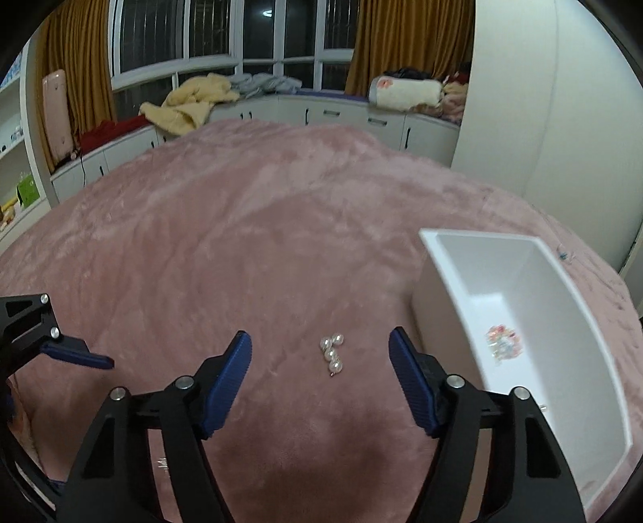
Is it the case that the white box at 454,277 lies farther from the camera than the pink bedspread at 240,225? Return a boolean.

False

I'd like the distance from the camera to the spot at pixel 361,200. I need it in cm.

39.0 centimeters

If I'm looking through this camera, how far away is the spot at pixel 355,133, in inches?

23.6 inches

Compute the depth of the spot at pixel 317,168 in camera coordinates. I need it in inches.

18.7 inches

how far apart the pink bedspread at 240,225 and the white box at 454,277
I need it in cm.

26.9 centimeters

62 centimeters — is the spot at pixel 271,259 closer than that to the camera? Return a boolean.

True

